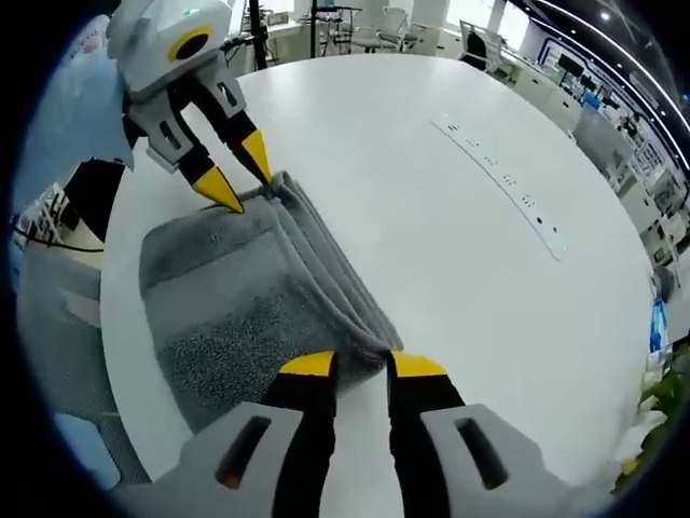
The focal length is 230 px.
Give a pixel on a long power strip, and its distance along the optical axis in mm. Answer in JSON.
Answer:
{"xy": [507, 189], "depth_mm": 255}

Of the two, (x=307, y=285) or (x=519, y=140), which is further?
(x=519, y=140)

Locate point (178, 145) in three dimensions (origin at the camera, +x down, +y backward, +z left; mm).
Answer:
(-77, -115, 130)

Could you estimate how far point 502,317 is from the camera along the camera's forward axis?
0.175 meters

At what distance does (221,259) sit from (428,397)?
15.3 cm

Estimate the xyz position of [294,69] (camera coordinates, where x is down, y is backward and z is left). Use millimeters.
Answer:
(-467, -431, 157)

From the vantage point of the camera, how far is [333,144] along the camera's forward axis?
0.269 m

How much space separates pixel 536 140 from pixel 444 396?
56.9 cm

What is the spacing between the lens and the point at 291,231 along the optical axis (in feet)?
0.525

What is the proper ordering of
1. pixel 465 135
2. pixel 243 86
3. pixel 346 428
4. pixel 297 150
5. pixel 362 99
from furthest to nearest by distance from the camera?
1. pixel 243 86
2. pixel 362 99
3. pixel 465 135
4. pixel 297 150
5. pixel 346 428

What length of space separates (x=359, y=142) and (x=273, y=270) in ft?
0.689

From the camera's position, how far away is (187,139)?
0.118m

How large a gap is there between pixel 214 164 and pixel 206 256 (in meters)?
0.070

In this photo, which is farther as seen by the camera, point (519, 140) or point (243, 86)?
point (243, 86)

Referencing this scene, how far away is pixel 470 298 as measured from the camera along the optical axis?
7.24 inches

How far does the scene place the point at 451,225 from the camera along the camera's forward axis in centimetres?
21.9

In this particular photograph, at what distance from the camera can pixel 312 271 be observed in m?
0.145

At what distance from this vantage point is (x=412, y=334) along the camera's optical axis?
0.169m
